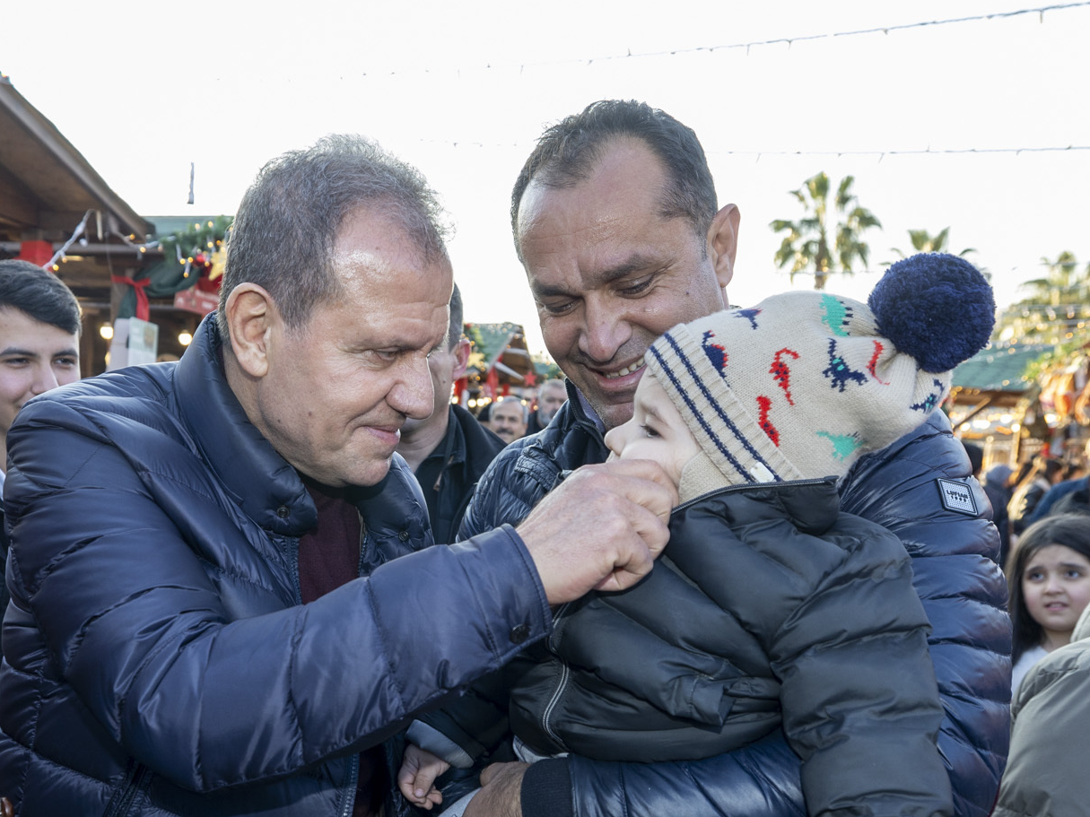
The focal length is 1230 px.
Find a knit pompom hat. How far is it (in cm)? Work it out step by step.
Position in the image: (824, 373)
Edge pixels: (689, 422), (994, 306)
Apparent size = √((994 − 689)² + (422 − 306)²) = 326 px
Real size ≈ 30.3 cm
Depth = focal length × real size ÷ apparent size = 1230 × 30.3 ÷ 326 = 114.3 cm
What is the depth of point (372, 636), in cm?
100.2
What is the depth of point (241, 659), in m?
1.004
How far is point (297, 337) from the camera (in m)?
1.211
